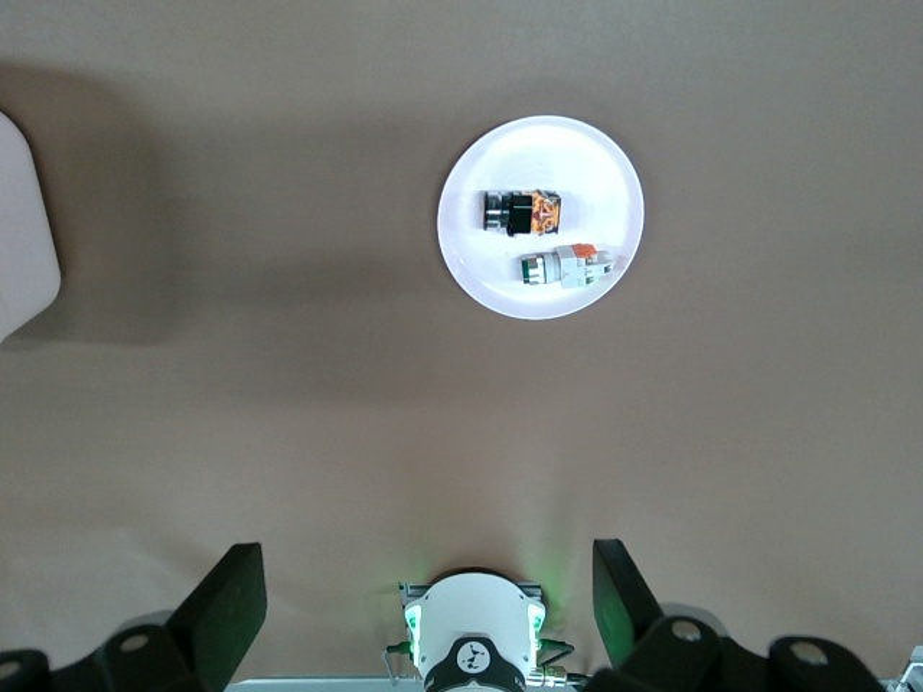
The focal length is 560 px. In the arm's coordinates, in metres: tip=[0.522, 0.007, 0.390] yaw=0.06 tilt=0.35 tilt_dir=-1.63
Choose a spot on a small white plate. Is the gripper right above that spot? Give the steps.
Small white plate: pixel (542, 152)
Where the gripper would land: (465, 223)
Gap right in the picture ≈ 0.068 m
Gap up in the picture ≈ 0.063 m
Picture right, in the arm's axes = (cos(yaw), sin(yaw)) = (cos(0.06), sin(0.06)) = (0.998, 0.060)
Picture up, in the arm's axes = (-sin(yaw), cos(yaw)) = (-0.060, 0.998)
Move = gap right × picture right + gap up × picture up = 0.068 × (0.998, 0.060) + 0.063 × (-0.060, 0.998) = (0.064, 0.067) m
Goal = tip + move = (0.522, 0.007) + (0.064, 0.067) = (0.586, 0.074) m
Distance to move = √(0.064² + 0.067²) = 0.093 m
Lined up (within 0.02 m)? 0.093 ≥ 0.02, so no
